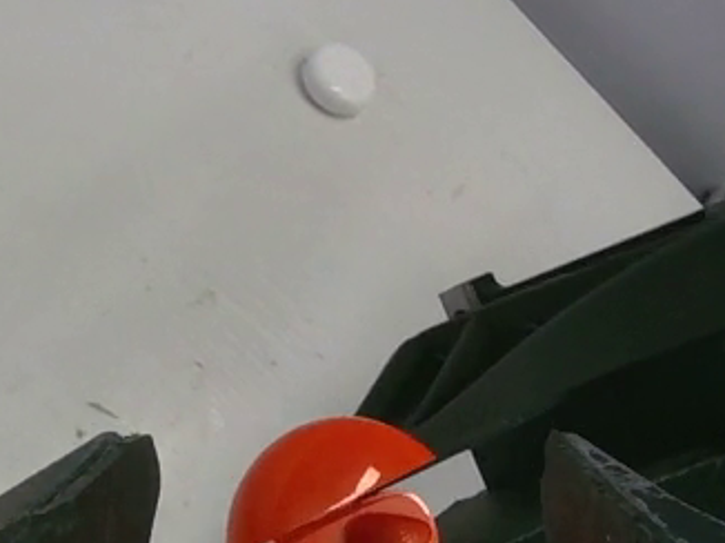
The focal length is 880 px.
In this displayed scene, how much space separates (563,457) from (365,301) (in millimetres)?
391

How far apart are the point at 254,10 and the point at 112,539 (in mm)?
497

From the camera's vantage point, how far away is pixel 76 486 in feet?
0.361

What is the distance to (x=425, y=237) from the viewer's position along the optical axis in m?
0.566

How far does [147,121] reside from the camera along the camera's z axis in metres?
0.496

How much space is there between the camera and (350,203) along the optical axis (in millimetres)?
546

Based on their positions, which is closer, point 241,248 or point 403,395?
point 403,395

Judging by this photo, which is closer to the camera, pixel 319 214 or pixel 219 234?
pixel 219 234

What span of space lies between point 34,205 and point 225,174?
0.113 m

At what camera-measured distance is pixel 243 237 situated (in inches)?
19.54

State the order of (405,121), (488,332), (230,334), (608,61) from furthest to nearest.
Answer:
1. (608,61)
2. (405,121)
3. (230,334)
4. (488,332)

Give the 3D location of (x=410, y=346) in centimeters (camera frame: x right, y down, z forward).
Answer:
(1.3, 2.1, 24.6)

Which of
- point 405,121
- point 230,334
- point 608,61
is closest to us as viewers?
point 230,334

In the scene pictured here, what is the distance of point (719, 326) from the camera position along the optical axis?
18.6 cm

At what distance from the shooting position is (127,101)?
494 millimetres

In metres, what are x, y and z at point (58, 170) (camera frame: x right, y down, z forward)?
(-0.158, -0.052, 0.455)

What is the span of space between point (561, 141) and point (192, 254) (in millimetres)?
330

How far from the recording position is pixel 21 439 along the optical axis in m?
0.389

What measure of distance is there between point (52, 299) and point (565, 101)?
1.450 ft

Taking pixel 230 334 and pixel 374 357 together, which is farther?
pixel 374 357

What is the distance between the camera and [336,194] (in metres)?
0.544

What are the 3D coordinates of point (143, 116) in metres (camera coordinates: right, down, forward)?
(-0.123, -0.086, 0.495)
